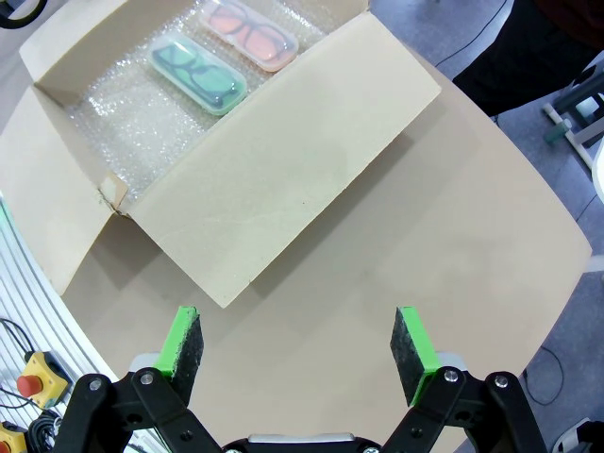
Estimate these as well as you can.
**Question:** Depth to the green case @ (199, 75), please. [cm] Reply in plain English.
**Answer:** From the viewpoint of this photo, the green case @ (199, 75) is 39.4 centimetres away.

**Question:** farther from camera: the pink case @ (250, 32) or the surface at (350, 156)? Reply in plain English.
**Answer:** In this photo, of the pink case @ (250, 32) and the surface at (350, 156), the more distant one is the pink case @ (250, 32).

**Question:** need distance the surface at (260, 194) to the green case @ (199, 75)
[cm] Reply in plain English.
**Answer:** In the real scene, the surface at (260, 194) and the green case @ (199, 75) are separated by 21.0 centimetres, point to point.

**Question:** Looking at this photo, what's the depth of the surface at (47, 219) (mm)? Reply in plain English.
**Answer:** The z-distance from the camera to the surface at (47, 219) is 292 millimetres.

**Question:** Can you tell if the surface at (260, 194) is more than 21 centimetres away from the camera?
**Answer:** Yep.

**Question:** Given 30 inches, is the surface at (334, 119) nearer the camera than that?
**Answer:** Yep.

